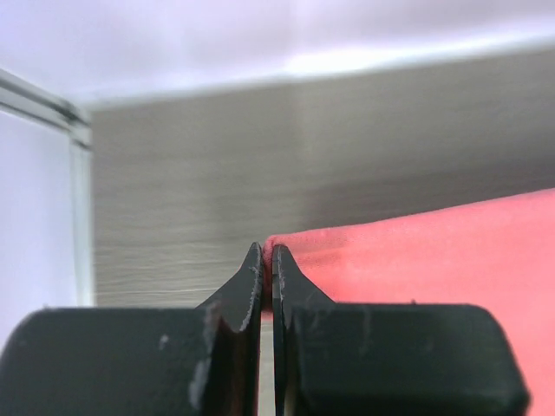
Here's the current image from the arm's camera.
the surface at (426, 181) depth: 13.0 inches
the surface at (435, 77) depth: 13.2 inches
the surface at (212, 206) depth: 14.3 inches
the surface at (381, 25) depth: 11.9 inches
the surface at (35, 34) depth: 10.9 inches
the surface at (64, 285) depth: 15.2 inches
